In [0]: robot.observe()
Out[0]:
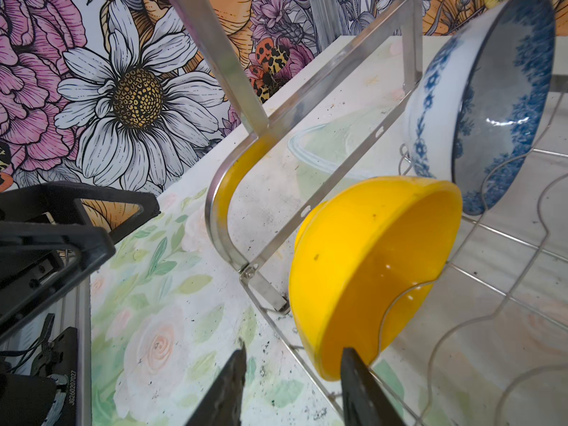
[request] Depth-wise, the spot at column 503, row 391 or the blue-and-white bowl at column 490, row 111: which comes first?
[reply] the spot at column 503, row 391
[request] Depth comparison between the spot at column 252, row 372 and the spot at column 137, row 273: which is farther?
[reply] the spot at column 137, row 273
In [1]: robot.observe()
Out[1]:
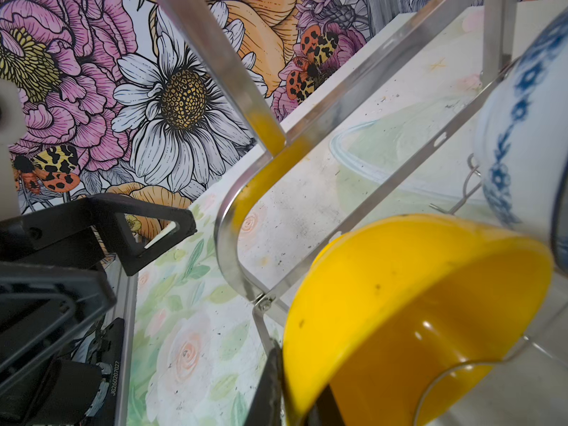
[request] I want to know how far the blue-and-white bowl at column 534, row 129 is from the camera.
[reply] 8.1 cm
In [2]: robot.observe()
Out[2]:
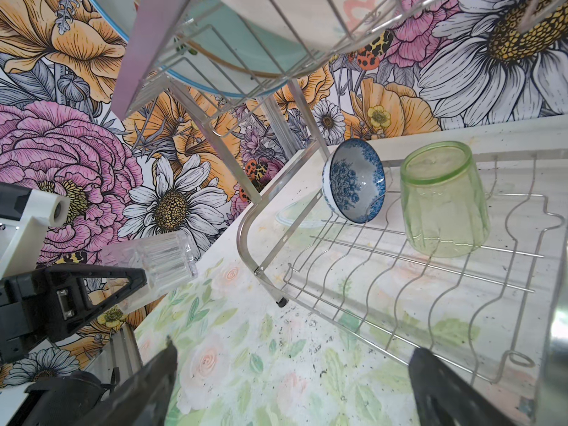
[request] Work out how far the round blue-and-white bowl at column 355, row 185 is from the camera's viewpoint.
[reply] 40.5 cm
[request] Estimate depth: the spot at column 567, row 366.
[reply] 10.1 cm
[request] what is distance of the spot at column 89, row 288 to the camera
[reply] 25.2 cm
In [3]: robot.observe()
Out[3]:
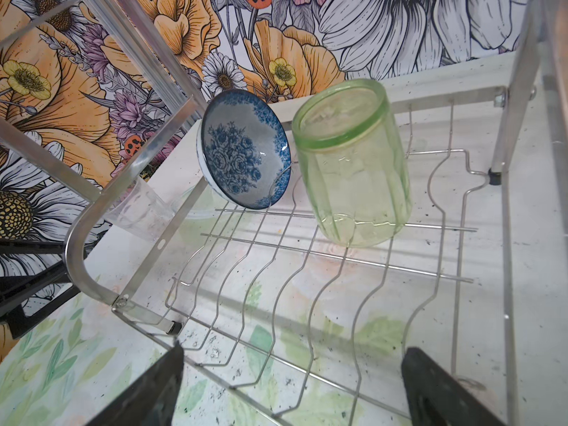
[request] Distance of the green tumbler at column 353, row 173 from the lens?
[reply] 14.8 cm
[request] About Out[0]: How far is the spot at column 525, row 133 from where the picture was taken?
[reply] 17.4 cm
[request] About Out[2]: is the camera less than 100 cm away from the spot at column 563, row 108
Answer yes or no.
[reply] yes
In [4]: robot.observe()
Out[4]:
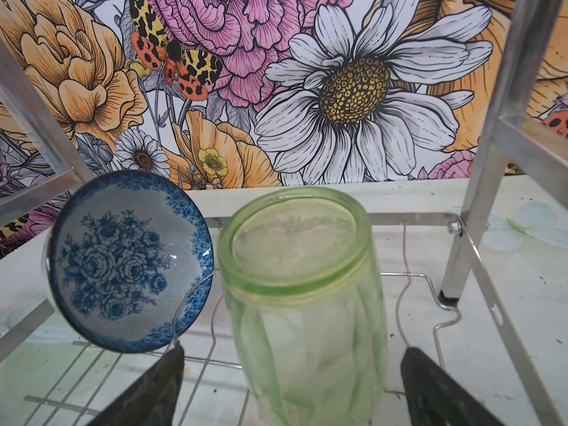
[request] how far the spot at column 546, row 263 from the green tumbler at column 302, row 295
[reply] 28.9 cm
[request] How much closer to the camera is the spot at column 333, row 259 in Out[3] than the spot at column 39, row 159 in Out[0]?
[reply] 18.1 cm
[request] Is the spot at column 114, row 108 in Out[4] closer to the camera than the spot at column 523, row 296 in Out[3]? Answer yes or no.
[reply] no
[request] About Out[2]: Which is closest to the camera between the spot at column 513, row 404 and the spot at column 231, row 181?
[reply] the spot at column 513, row 404
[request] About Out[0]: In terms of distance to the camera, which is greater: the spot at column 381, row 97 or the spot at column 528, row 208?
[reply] the spot at column 381, row 97
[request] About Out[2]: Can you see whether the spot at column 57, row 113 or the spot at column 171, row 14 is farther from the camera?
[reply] the spot at column 57, row 113
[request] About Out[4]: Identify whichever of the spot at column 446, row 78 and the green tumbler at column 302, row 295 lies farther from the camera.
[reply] the spot at column 446, row 78
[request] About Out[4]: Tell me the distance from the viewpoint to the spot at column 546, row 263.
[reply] 21.9 cm
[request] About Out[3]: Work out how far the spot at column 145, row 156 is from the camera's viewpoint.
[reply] 26.0 cm
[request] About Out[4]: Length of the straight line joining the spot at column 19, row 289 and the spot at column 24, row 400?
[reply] 20.3 cm
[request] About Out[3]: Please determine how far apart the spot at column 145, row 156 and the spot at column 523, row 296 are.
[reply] 35.6 cm
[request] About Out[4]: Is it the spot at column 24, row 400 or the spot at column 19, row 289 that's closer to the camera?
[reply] the spot at column 24, row 400
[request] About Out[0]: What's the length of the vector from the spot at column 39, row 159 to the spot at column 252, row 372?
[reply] 50.3 cm
